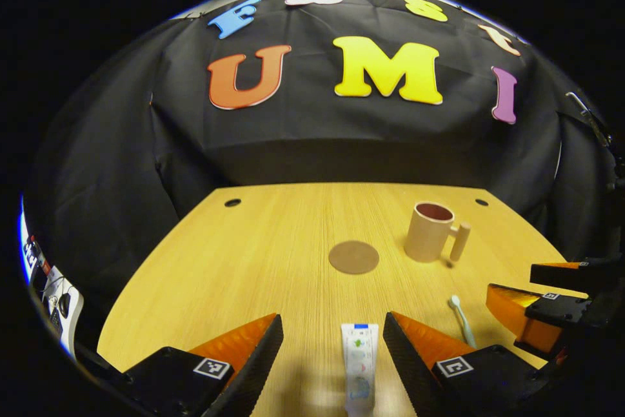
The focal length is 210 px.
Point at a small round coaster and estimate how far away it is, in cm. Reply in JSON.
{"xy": [353, 255], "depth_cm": 36.9}
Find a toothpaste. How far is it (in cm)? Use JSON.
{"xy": [358, 332], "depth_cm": 23.9}
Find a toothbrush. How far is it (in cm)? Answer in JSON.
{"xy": [453, 300], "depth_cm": 26.5}
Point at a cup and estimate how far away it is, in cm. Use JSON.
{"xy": [422, 245], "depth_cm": 33.8}
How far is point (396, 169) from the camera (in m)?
0.64
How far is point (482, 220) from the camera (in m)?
0.48
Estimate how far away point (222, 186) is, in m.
0.65
